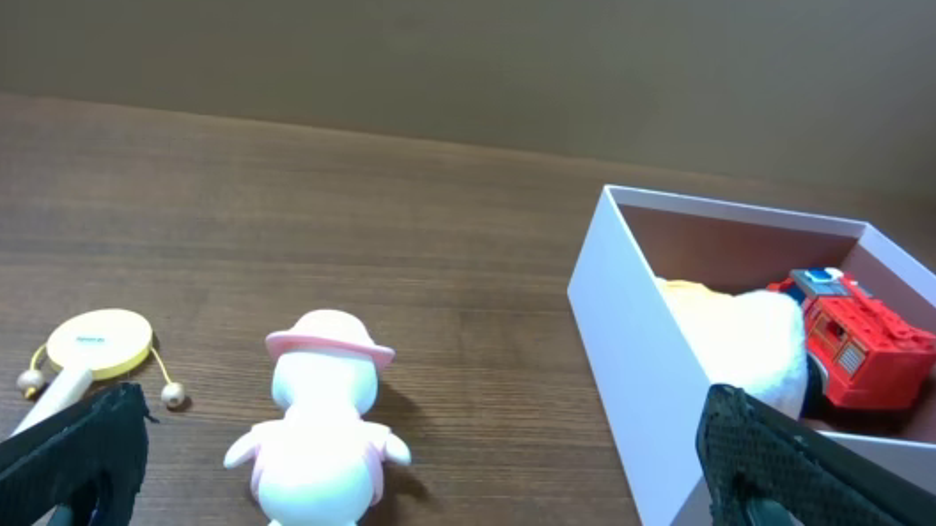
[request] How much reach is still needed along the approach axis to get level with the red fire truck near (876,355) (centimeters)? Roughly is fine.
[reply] 17
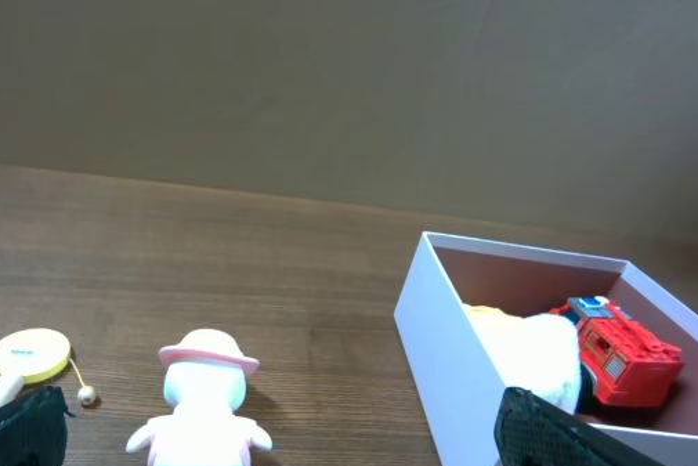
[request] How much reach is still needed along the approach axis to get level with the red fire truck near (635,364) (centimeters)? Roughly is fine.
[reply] 17
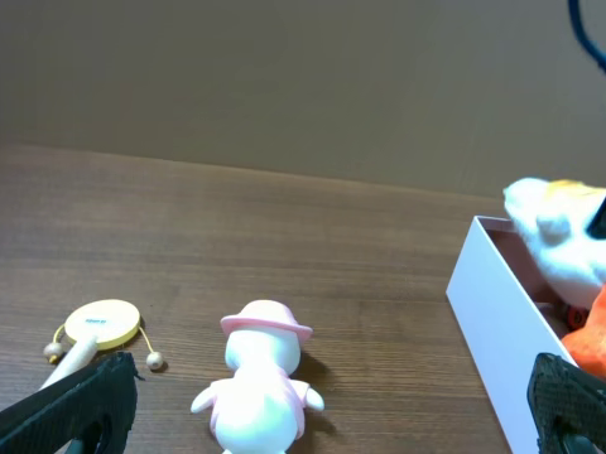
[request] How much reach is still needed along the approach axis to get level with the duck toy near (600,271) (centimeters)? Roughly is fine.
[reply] 15
